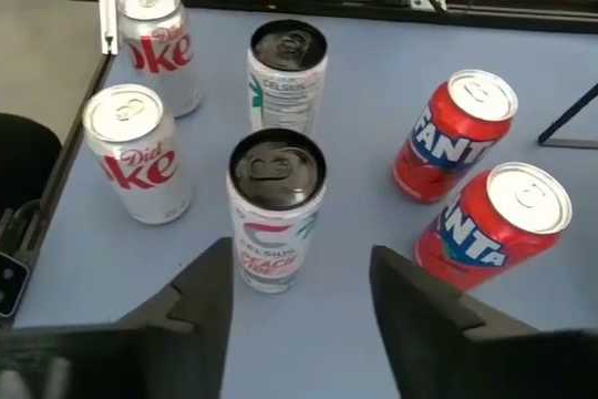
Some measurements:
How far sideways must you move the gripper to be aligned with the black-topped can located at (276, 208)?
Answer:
Lining my fingers up with the black-topped can located at (276, 208) takes a sideways move of 9 mm to the left.
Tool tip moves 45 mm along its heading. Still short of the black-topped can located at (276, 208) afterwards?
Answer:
yes
